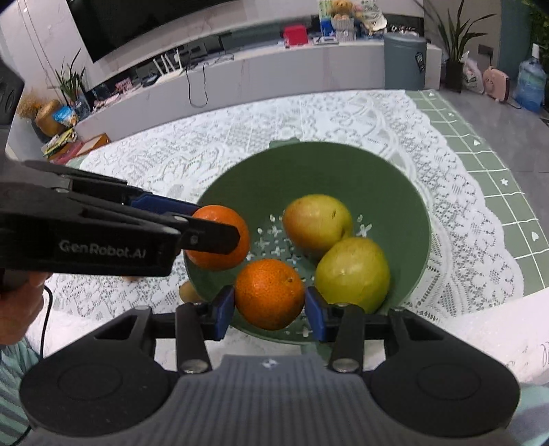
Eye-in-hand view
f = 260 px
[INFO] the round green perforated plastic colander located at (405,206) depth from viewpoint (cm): 19.7
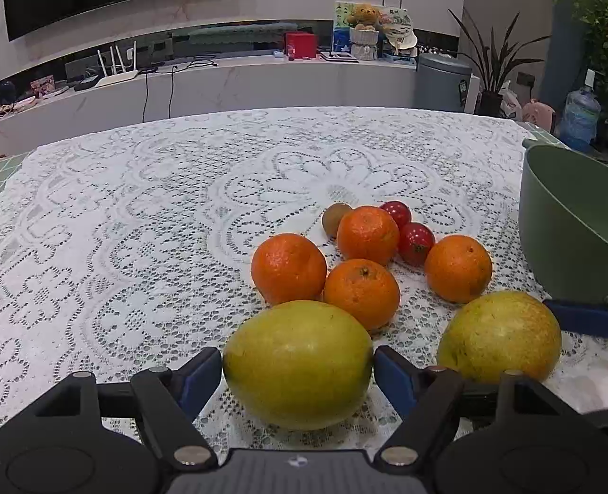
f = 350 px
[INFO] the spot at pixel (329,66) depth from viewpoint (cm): 142.7
